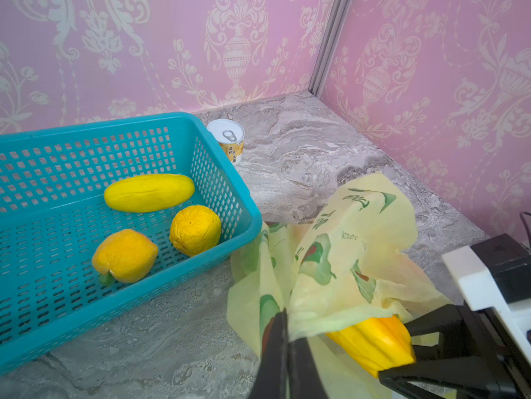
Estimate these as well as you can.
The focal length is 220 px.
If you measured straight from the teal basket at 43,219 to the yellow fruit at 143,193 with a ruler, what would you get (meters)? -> Roughly 0.147 m.
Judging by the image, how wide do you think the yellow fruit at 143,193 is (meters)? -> Something like 0.055 m.
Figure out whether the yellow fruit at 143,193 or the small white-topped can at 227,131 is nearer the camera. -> The closer one is the yellow fruit.
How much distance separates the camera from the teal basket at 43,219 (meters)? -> Somewhere near 0.331 m.
